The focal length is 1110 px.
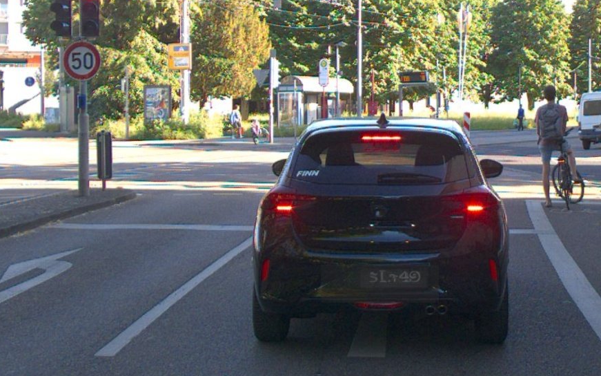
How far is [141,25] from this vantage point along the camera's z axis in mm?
60763

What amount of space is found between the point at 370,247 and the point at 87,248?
615 cm

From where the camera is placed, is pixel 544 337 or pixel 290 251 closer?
pixel 290 251

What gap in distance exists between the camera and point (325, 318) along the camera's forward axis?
26.1 ft

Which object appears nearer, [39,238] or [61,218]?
[39,238]

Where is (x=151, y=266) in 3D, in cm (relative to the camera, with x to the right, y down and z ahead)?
(-142, 71, 1103)

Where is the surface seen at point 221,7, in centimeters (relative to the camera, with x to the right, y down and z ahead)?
(-446, -973, 6377)

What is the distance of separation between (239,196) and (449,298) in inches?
489

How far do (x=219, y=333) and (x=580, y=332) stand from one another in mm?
2491

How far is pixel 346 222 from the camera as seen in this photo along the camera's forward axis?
694cm

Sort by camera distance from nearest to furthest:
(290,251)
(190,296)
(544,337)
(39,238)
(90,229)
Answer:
(290,251) < (544,337) < (190,296) < (39,238) < (90,229)

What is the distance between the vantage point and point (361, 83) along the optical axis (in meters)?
76.0

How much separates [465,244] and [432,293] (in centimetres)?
35

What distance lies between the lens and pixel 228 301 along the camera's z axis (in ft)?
29.5

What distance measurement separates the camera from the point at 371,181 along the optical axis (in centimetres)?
696

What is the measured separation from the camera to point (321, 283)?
22.7ft

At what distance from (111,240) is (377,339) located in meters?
6.41

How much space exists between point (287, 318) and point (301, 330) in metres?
0.21

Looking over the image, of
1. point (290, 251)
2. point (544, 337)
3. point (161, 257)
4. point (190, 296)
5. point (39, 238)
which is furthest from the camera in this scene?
point (39, 238)

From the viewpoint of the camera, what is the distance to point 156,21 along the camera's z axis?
195 ft

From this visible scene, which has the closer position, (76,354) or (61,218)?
(76,354)

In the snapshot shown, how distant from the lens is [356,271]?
692 cm

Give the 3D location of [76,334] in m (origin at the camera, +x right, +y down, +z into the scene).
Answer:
(-1.50, 0.93, 7.81)
